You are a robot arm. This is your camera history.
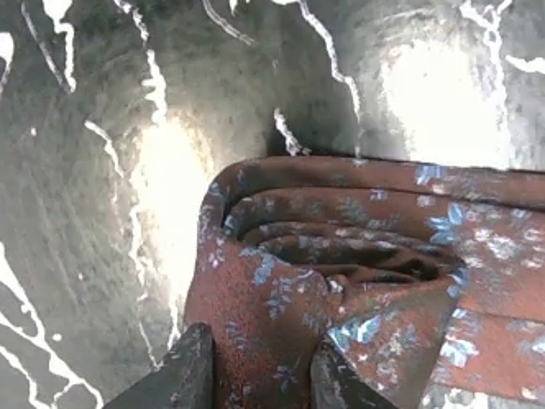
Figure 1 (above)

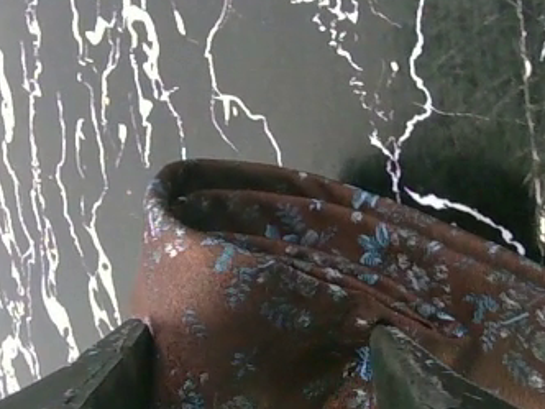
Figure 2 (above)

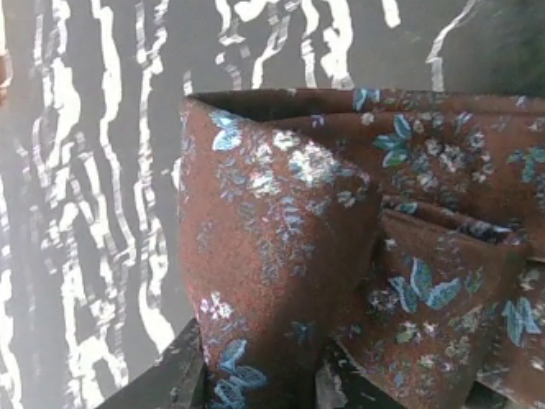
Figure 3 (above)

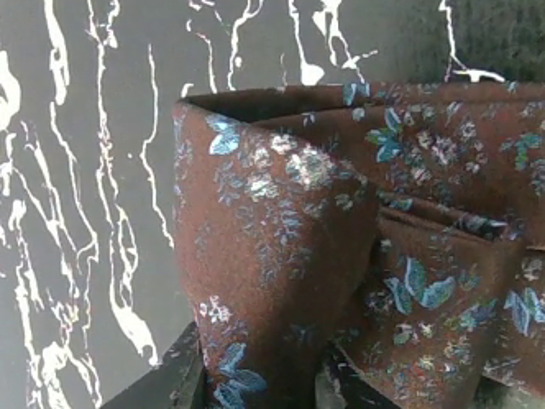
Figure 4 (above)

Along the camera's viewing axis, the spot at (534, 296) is 0.146 m out.
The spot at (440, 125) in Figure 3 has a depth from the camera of 0.156 m.
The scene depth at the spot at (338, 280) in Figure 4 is 0.114 m.
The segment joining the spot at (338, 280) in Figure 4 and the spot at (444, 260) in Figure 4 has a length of 0.038 m.
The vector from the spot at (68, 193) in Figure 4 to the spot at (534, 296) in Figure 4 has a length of 0.217 m.
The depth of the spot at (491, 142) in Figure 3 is 0.147 m.
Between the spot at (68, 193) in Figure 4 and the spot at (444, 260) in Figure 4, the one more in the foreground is the spot at (444, 260) in Figure 4.
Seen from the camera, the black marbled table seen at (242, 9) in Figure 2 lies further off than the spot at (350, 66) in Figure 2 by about 0.032 m.
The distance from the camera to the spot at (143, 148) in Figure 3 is 0.296 m.
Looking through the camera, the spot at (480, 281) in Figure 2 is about 0.145 m away.
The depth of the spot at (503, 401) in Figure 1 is 0.211 m.
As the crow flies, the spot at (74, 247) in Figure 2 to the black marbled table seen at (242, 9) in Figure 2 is 0.162 m.
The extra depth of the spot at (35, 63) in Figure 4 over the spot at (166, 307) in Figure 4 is 0.042 m.
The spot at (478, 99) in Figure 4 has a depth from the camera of 0.152 m.
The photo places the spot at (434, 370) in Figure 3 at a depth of 0.143 m.
